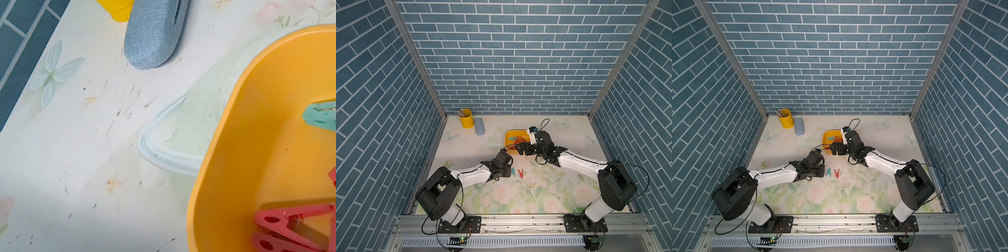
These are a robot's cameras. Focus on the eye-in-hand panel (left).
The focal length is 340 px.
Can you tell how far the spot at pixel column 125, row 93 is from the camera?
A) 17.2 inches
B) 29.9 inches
A
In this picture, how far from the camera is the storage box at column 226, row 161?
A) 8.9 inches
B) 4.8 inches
A
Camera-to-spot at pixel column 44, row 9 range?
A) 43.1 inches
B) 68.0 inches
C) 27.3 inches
C
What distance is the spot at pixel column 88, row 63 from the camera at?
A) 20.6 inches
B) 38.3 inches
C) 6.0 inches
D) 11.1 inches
A
